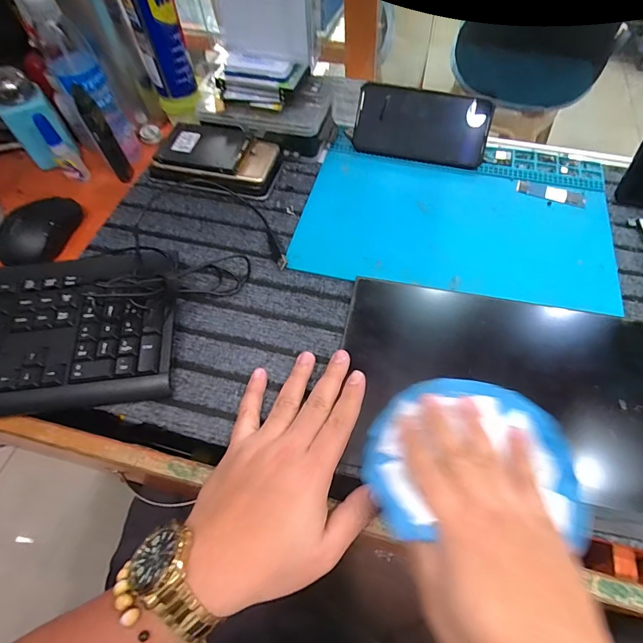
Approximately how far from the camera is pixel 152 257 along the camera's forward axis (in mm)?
417

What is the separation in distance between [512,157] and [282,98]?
0.954 ft

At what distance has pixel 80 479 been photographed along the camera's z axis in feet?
3.57

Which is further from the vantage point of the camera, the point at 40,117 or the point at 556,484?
the point at 40,117

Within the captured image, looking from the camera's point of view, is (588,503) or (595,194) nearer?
(588,503)

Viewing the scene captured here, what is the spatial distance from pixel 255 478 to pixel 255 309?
17.0 cm

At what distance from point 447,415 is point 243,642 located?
1.137ft

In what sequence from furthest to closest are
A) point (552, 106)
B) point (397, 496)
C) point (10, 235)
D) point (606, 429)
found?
point (552, 106) > point (10, 235) > point (606, 429) > point (397, 496)

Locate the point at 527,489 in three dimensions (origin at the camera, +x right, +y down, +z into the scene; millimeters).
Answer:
(152, 123, 282)

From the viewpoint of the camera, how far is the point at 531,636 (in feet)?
0.69

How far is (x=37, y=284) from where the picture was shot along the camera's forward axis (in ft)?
1.32

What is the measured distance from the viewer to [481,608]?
223 mm

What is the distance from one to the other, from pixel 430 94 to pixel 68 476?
48.45 inches

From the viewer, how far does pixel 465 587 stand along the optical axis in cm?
23.1

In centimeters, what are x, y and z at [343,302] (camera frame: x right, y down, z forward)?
(2.4, -1.9, 39.9)

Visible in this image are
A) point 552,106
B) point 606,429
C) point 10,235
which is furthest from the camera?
point 552,106

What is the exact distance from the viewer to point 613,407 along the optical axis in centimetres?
32.5

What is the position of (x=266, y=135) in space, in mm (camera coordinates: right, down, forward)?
(-65, -225, 482)

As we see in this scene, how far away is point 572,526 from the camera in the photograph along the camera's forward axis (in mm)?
279

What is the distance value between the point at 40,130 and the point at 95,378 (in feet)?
0.96

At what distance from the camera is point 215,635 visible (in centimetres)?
42.5

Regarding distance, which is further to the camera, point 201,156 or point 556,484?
point 201,156

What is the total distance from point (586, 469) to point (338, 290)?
0.26 metres
